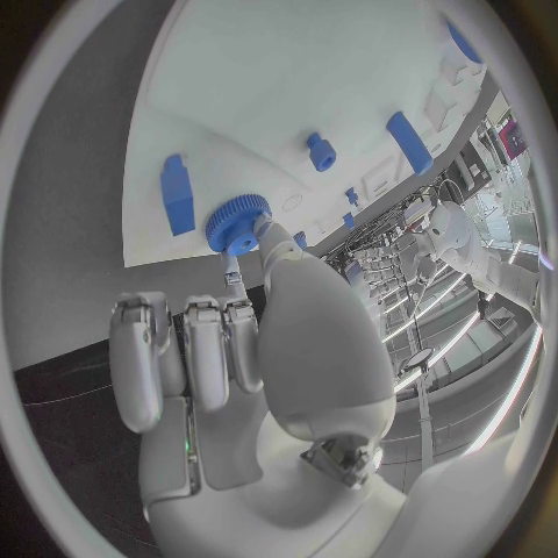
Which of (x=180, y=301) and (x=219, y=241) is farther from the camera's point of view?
(x=180, y=301)

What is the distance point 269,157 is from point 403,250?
35.3cm

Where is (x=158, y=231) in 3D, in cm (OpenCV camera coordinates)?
(-8.5, -2.8, 9.4)

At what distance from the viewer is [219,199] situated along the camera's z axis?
0.102 meters

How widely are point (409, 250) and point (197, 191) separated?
40.0 centimetres

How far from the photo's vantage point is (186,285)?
0.718 ft

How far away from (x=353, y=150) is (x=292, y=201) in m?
0.074

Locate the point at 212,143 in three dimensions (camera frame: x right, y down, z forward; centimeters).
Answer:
(-3.1, -5.4, 6.4)

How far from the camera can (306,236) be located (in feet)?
0.957

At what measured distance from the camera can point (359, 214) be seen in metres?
0.363

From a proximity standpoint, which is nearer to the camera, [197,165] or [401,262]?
[197,165]

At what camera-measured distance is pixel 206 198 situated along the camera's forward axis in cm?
9.4

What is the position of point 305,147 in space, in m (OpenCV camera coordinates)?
(0.018, -0.061, 0.077)

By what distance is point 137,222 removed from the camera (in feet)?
0.248

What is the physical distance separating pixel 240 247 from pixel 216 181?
2.18 inches

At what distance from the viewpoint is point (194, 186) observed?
3.18 inches

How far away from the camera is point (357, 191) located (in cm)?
20.7

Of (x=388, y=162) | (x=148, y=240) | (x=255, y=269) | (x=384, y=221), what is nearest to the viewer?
(x=148, y=240)

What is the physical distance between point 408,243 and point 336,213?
19.6cm

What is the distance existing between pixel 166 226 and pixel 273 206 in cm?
9.6

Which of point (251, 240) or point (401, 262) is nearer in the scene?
point (251, 240)

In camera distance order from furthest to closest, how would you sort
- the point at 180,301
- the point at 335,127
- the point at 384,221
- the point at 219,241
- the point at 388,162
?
the point at 384,221, the point at 180,301, the point at 388,162, the point at 219,241, the point at 335,127

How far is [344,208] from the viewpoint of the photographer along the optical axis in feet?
0.834
